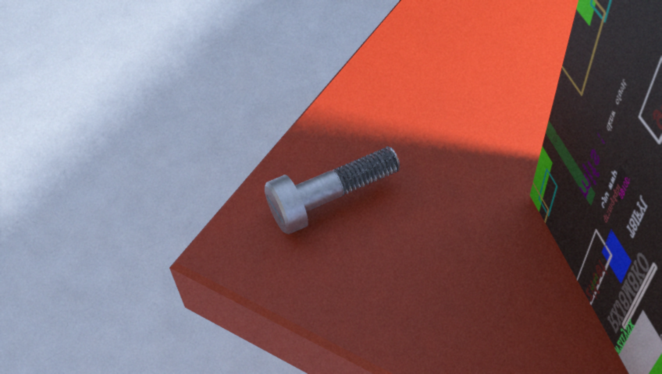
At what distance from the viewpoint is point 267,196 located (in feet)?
0.82

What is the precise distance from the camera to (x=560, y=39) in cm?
30.8

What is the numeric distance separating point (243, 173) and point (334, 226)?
2.888ft

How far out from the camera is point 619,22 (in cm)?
17.5

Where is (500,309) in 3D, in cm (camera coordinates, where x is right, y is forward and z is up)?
(5.2, 22.7, -3.8)

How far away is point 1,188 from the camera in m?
1.12

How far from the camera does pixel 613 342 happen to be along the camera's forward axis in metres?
0.22

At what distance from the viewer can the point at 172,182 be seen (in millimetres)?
1115

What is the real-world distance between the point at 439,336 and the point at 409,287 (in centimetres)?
1.9

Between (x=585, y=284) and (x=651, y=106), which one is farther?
(x=585, y=284)

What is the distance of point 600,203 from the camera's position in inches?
8.06

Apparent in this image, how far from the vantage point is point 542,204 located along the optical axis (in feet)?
0.80

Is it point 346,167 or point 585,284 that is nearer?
point 585,284

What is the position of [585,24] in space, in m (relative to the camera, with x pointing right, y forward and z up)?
(0.067, 0.191, 0.043)

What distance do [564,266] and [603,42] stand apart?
0.265 feet

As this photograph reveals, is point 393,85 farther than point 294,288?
Yes

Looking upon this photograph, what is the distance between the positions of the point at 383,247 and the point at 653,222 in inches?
3.54
